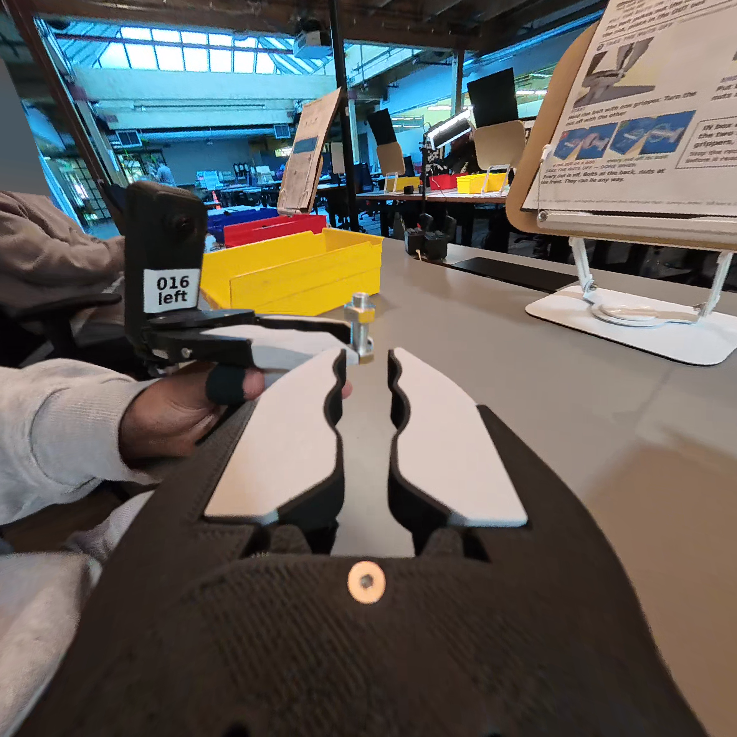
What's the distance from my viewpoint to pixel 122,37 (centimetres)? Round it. 465
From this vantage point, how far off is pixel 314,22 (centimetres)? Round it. 480
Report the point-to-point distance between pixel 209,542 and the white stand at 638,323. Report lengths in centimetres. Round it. 53
